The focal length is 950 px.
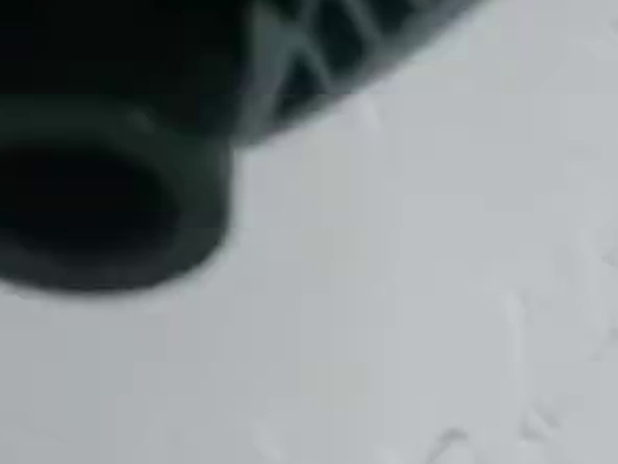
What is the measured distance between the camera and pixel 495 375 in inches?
8.02

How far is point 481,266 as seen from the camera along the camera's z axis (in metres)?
0.21

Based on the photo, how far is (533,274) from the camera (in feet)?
0.69

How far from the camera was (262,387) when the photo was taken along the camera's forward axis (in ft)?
0.66

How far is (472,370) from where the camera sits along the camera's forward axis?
204mm

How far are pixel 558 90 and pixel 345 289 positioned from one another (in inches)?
2.62

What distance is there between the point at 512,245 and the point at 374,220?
31 millimetres

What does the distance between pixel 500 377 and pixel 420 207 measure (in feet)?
0.13

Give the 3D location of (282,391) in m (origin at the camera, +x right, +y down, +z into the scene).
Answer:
(-0.006, 0.034, 0.201)

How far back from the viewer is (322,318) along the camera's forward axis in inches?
8.08

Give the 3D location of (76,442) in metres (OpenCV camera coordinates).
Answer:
(-0.049, 0.044, 0.197)

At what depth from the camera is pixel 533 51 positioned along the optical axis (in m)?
0.22

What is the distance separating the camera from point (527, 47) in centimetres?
22.0
